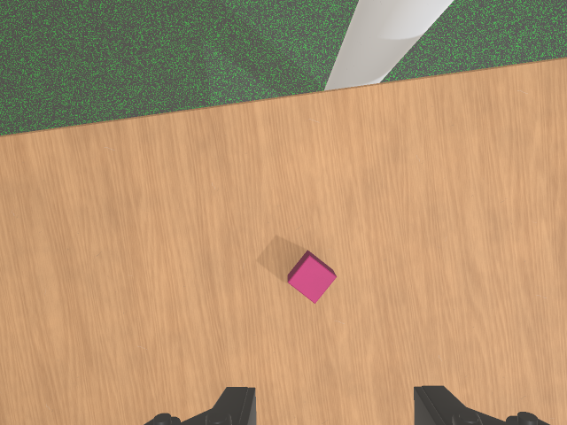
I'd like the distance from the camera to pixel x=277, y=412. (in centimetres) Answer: 38.4
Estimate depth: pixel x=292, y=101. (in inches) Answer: 14.3
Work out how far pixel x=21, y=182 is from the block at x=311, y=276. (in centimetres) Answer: 28.3
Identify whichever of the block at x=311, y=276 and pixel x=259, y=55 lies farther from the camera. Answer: pixel x=259, y=55
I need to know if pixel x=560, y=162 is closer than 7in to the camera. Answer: No.
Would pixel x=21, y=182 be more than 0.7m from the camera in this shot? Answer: No.
